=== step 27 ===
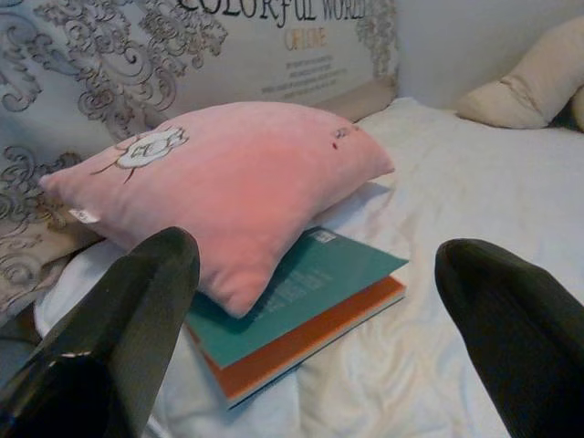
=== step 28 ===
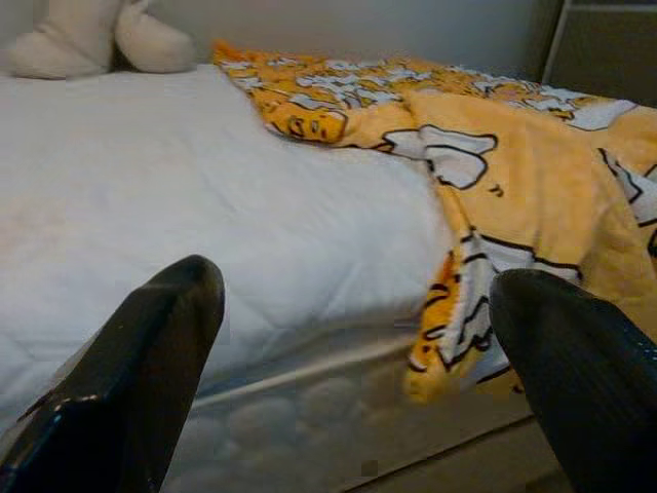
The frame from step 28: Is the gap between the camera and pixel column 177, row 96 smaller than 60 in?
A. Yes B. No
A. Yes

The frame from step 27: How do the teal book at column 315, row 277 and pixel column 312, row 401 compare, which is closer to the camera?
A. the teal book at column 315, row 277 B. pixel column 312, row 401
B. pixel column 312, row 401

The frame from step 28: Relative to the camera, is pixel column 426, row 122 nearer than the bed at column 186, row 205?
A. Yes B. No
B. No

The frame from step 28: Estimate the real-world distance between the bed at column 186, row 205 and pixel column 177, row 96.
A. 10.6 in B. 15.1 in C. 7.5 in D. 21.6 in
D. 21.6 in

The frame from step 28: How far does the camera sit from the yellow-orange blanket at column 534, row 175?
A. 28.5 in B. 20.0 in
B. 20.0 in

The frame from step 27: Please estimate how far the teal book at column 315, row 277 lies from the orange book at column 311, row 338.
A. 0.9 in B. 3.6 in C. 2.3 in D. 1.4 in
C. 2.3 in

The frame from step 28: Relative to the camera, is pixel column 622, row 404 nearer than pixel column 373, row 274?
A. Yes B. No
A. Yes

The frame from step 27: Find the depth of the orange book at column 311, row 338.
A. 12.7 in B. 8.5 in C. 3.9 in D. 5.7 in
A. 12.7 in

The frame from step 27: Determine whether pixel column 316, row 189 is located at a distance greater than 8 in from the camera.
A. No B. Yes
B. Yes

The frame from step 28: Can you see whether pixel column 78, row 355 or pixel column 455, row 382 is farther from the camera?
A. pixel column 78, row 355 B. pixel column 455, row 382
B. pixel column 455, row 382

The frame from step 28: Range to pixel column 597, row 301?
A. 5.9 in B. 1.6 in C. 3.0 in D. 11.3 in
C. 3.0 in

